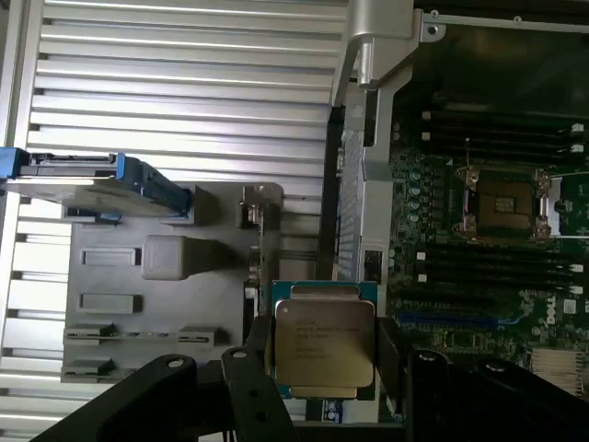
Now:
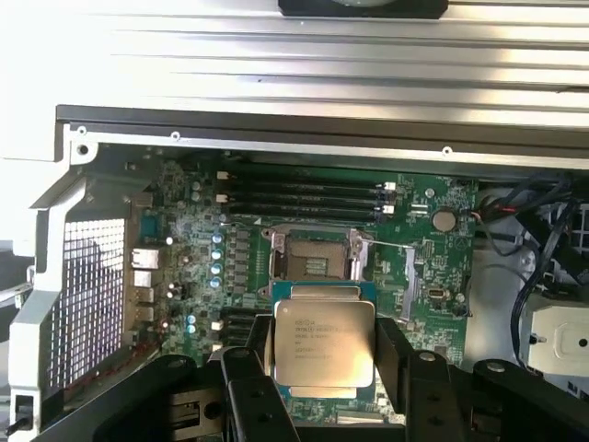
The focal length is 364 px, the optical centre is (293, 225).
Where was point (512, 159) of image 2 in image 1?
out of view
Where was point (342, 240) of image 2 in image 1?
[529, 180]
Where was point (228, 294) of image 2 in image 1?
[422, 230]
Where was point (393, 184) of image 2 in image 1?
[582, 126]
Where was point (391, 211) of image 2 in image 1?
[581, 149]
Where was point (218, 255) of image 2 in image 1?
[418, 191]
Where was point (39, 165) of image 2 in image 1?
[389, 44]
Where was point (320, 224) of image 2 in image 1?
[508, 165]
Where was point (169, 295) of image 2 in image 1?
hidden
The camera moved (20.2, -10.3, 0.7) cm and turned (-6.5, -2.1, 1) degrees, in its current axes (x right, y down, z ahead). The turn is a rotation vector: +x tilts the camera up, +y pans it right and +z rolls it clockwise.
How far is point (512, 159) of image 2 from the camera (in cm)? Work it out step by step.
Match in image 1: out of view, so can't triangulate
Estimated depth ≈ 18.1 cm
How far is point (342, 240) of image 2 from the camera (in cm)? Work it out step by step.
Match in image 1: (529, 180)
Lens distortion: small
Corrected for the turn = (529, 180) rotated by (6.5, 2.1, -1) degrees = (553, 131)
Disparity in x = 553 - 342 = 211 px
Pixels from centre = 553 - 293 = 260 px
Depth = (focal length × move right - pixels from centre × move ahead) / disparity = (364 × 20.2 - 260 × 0.7) / 211 = (7352.8 - 182) / 211 = 7170.8 / 211 = 34.0 cm
